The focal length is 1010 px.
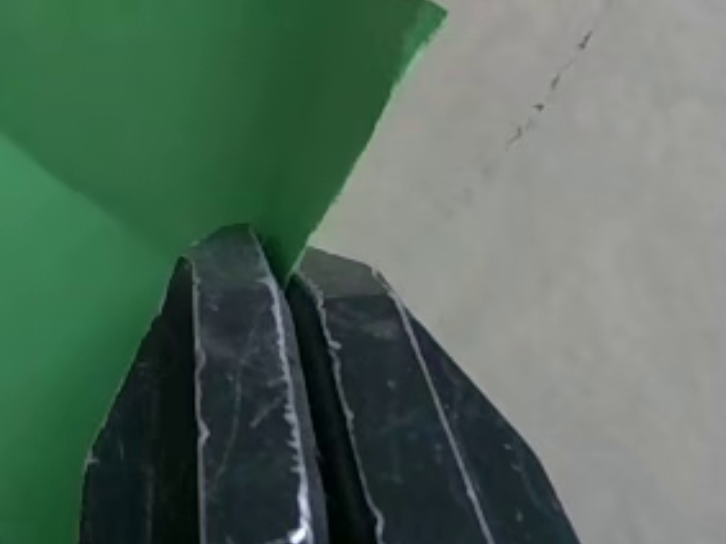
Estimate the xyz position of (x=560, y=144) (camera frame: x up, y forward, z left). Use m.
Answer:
(0.016, 0.125, -0.023)

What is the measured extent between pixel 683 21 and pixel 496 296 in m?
0.044

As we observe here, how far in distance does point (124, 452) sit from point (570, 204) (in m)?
0.070

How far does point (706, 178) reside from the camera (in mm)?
119

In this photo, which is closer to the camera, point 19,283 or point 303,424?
point 303,424

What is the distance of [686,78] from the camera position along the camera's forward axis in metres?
0.126

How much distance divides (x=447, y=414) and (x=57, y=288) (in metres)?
0.064

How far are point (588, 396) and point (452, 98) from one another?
0.042 meters

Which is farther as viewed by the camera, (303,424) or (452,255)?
(452,255)

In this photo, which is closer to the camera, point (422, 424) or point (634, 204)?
point (422, 424)

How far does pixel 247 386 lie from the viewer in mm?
70

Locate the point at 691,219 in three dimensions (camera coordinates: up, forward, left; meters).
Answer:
(0.006, 0.117, -0.036)

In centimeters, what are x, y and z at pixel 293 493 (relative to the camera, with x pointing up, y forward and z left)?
(-1.3, 6.3, 0.4)

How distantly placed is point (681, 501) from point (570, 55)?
56 millimetres

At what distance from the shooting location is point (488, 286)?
4.64 inches

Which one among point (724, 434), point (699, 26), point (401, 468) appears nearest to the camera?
point (401, 468)

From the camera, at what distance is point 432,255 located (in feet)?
0.396

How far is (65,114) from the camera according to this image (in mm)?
131

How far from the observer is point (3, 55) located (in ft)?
0.456

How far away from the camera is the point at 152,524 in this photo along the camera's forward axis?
62 mm

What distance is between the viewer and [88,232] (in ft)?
0.401

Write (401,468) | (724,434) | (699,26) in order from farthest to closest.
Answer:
(699,26) → (724,434) → (401,468)
